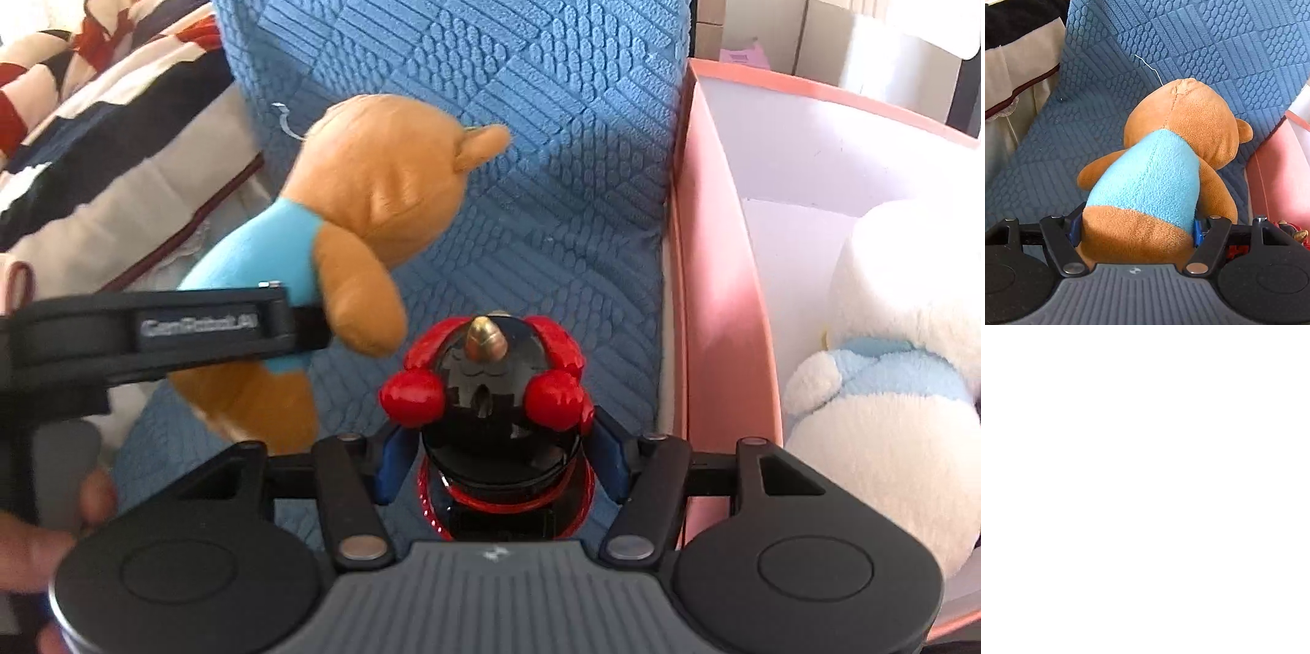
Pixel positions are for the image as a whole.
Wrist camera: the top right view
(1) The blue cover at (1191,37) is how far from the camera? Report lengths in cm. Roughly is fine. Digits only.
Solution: 25
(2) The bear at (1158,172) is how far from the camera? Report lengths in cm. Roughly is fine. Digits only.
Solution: 13
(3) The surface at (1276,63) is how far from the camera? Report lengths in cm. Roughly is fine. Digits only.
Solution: 24
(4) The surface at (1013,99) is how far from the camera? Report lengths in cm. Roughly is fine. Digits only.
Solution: 25
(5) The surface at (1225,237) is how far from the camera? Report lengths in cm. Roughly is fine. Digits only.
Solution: 8
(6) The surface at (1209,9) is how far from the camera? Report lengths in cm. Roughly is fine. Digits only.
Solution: 21
